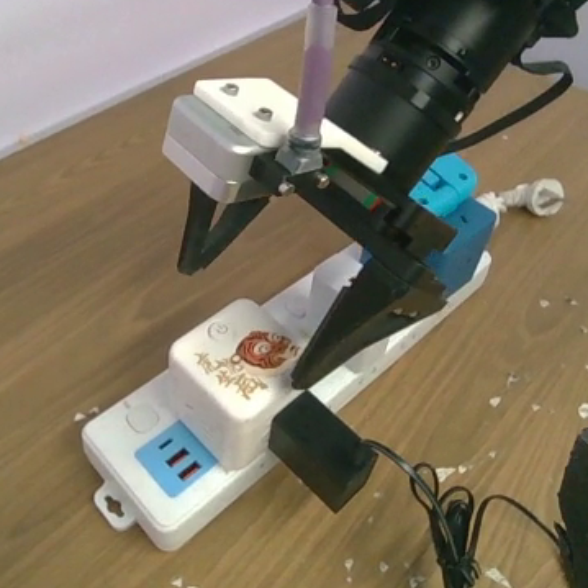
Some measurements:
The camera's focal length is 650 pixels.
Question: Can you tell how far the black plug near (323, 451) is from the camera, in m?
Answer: 0.305

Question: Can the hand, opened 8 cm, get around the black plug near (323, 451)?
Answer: Yes

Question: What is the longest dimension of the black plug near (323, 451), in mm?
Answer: 51

